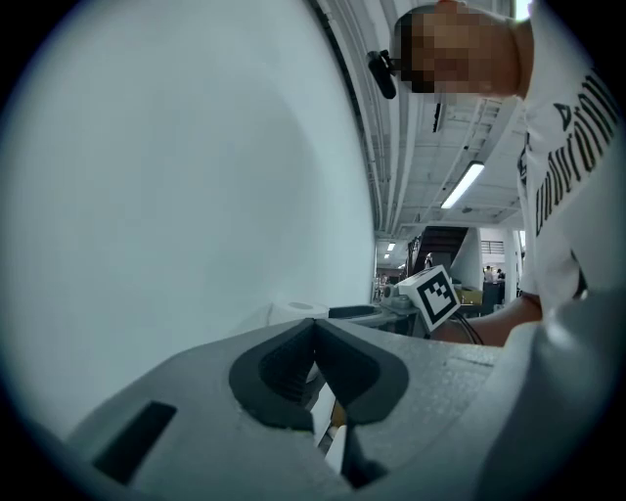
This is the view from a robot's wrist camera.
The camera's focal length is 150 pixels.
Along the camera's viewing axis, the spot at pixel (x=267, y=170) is 8.3 inches out.
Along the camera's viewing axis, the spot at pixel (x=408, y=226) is 135.3 inches out.
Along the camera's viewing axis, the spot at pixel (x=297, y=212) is 11.8 inches out.
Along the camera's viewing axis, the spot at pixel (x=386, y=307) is 8.3 inches out.
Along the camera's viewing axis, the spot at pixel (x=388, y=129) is 42.8 inches out.
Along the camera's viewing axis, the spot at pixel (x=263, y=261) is 8.4 inches out.
